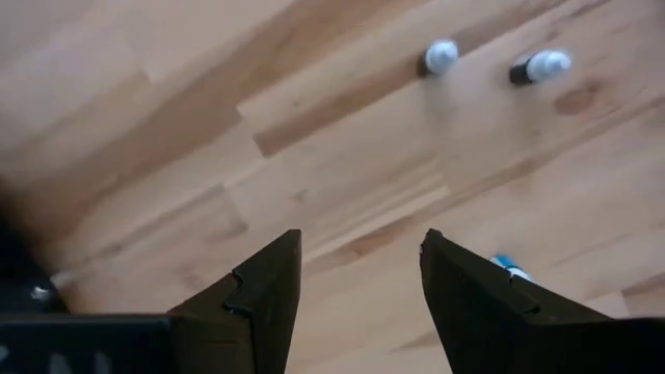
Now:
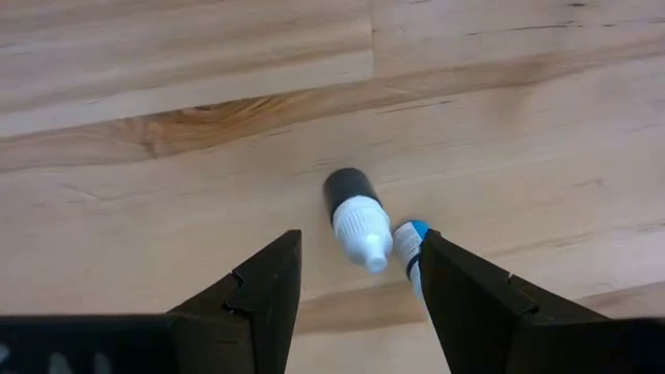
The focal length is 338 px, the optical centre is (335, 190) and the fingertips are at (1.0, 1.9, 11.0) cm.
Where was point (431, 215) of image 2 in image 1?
[506, 250]
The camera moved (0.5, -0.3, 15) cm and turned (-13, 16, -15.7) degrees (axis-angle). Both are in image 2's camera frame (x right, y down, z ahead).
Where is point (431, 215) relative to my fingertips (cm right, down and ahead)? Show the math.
In image 1: (506, 250)
Lens distortion: small
Without the rotation = (506, 250) rotated by (13, -16, 15.7) degrees = (388, 198)
Parallax in x = 388 − 431 = -43 px
Pixels from centre = 388 − 335 = 53 px
Depth = (focal length × move right − pixels from centre × move ahead) / parallax = (338 × 0.5 − 53 × 15) / (-43) = (169 − 795) / (-43) = -626 / (-43) = 14.6 cm
Right of the camera = (x − centre x) × depth / focal length = (431 − 335) × 14.6 / 338 = 4.1 cm
Down from the camera = (y − centre y) × depth / focal length = (215 − 190) × 14.6 / 338 = 1.1 cm
From the fingertips = (right, down, depth) − fingertips = (4.1, 1.1, 14.6) − (1.0, 1.9, 11.0) = (3.1, -0.8, 3.6) cm
If I closed now, would that point be between the fingertips? no
